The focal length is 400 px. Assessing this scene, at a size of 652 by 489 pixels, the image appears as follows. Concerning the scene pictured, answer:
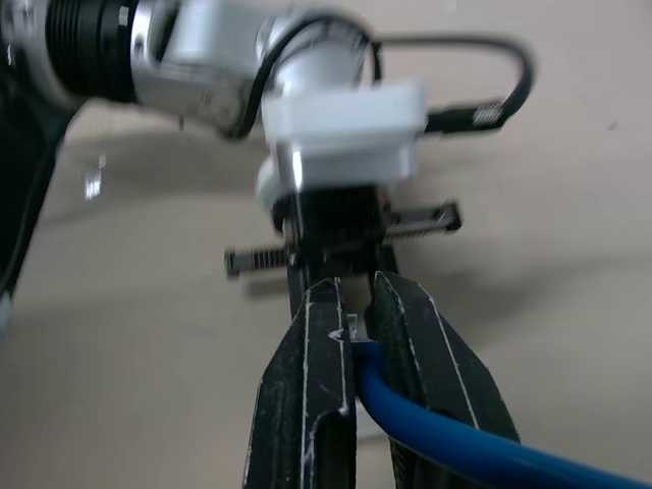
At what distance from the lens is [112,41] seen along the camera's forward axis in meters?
0.19

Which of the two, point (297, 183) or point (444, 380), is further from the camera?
point (297, 183)

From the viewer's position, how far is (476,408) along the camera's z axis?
5.9 centimetres

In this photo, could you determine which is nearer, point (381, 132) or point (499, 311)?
point (381, 132)

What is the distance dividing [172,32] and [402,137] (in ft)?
0.45

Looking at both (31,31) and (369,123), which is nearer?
(369,123)

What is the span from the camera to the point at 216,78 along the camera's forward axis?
194 millimetres

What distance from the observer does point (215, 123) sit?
22.2 cm

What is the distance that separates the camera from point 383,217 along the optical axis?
15.7 cm

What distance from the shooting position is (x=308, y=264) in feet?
0.51

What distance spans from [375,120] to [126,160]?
0.20m

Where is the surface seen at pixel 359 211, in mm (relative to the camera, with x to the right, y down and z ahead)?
(14, -12, 149)

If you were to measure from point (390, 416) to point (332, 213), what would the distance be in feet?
0.31

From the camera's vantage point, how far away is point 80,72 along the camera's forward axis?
0.676 feet

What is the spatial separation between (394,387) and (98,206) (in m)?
0.22

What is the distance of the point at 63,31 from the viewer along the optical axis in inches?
7.69

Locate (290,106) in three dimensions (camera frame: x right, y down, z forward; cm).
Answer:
(-0.9, -4.1, 11.8)
